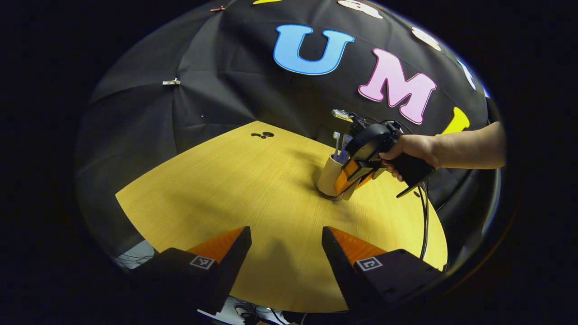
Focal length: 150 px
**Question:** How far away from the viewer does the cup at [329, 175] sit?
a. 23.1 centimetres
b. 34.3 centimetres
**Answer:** b

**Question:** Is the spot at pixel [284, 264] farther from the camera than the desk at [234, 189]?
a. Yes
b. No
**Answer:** b

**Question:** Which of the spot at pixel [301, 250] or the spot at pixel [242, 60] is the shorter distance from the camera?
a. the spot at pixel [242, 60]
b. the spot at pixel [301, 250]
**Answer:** b

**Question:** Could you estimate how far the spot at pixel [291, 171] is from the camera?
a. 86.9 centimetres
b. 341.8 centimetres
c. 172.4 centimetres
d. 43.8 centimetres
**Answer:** d

